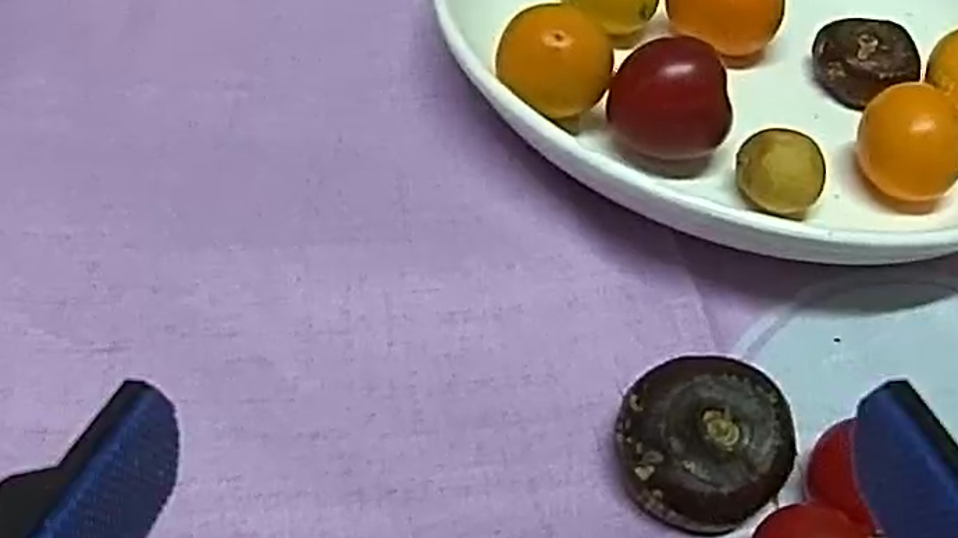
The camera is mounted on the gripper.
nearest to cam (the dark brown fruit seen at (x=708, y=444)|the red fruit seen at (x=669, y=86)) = dark brown fruit
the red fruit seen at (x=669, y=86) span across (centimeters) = 4
